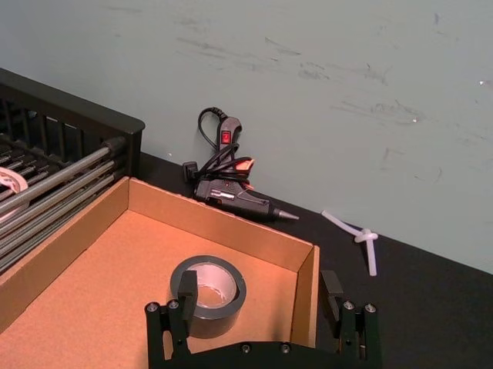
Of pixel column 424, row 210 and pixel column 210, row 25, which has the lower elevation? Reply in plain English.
Pixel column 424, row 210 is lower.

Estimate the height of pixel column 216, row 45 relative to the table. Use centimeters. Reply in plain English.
It's 16.3cm up.

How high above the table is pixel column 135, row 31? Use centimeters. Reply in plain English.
It's 15.1cm up.

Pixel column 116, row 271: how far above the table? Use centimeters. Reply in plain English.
It's 0.0cm up.

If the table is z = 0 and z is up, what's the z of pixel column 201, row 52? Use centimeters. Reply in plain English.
Its height is 15.0cm.

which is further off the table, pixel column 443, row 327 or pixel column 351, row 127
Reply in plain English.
It's pixel column 351, row 127.

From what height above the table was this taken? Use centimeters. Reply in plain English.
It's 22.5cm up.

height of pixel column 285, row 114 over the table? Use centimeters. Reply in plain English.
Its height is 11.4cm.

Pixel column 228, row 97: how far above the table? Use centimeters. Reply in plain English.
Its height is 11.2cm.

